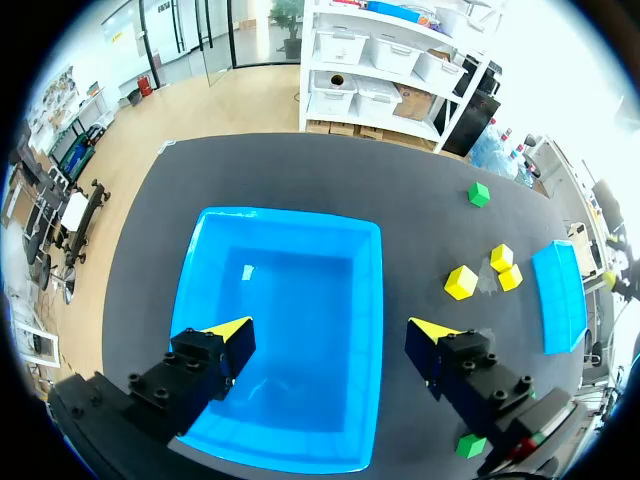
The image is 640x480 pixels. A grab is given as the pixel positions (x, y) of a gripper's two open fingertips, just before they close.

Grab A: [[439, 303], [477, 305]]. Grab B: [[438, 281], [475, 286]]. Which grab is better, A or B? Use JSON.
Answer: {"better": "B", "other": "slips"}

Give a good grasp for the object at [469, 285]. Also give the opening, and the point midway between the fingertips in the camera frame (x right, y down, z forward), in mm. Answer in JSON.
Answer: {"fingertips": [[445, 266], [471, 299]], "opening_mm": 63, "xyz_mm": [177, 52, 245]}

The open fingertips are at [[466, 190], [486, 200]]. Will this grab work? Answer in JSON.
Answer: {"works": true}

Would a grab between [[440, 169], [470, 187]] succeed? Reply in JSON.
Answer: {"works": false, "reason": "finger_hits_object"}

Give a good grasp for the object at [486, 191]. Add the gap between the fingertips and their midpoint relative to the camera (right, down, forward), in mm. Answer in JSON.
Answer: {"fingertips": [[472, 182], [480, 211]], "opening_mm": 70, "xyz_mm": [278, -92, 322]}

